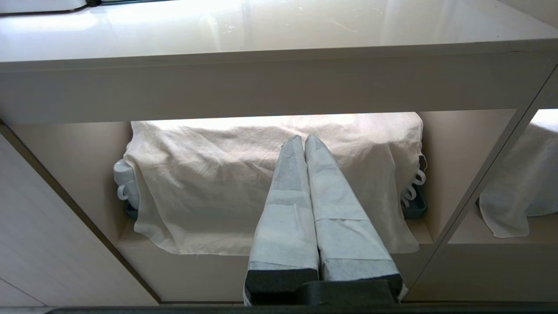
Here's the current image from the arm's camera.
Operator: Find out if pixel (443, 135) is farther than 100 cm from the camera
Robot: nope
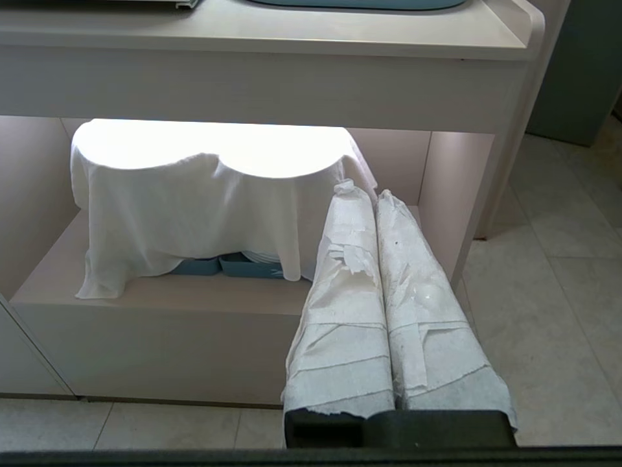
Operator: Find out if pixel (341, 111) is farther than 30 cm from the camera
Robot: yep
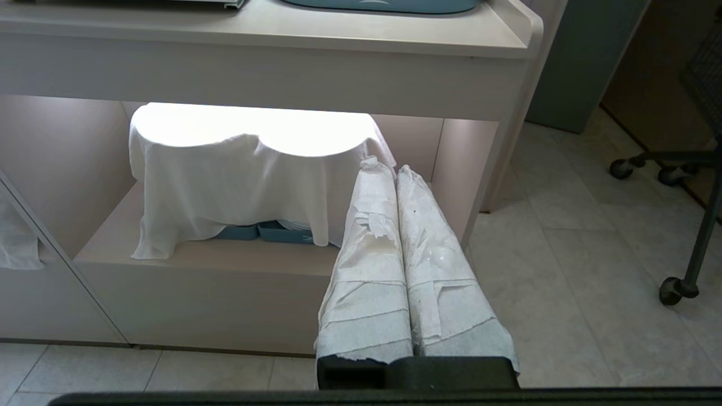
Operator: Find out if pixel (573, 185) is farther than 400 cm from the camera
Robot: nope
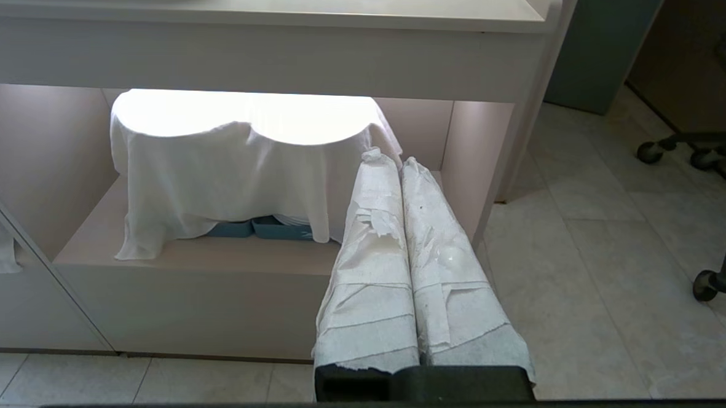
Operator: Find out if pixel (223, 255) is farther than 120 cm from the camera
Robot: nope
